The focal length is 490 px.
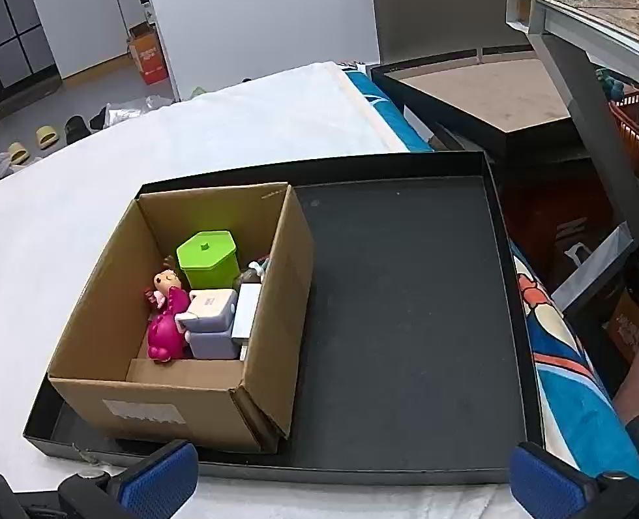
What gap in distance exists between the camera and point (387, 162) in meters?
0.515

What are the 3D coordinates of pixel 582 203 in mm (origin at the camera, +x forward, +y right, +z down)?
(746, 446, -109)

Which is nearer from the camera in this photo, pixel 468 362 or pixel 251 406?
pixel 251 406

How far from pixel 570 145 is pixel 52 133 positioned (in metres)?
2.167

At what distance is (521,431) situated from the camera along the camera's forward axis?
1.026ft

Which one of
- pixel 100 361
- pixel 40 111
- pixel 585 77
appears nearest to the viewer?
pixel 100 361

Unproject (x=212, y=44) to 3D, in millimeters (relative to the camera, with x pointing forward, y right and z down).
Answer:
(1623, -391, -792)

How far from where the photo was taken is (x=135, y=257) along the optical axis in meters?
0.413

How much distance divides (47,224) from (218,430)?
19.58 inches

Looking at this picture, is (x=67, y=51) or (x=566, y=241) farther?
(x=67, y=51)

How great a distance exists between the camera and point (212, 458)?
1.082ft

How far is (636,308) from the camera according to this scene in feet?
2.146

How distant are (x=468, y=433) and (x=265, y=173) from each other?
0.355m

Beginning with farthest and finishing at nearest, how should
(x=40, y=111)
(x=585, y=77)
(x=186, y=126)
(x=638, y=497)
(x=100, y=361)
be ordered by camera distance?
(x=40, y=111), (x=186, y=126), (x=585, y=77), (x=100, y=361), (x=638, y=497)

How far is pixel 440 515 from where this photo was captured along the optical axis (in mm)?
280

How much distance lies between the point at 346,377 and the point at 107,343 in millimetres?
194

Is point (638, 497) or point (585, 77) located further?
point (585, 77)

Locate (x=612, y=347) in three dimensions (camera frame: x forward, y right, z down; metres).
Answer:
(0.632, 0.443, 0.121)

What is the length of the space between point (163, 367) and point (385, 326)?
18.8 cm

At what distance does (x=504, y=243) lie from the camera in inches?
16.29

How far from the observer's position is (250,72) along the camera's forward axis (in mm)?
1732

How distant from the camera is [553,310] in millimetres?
376

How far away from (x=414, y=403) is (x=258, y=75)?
1.648 m
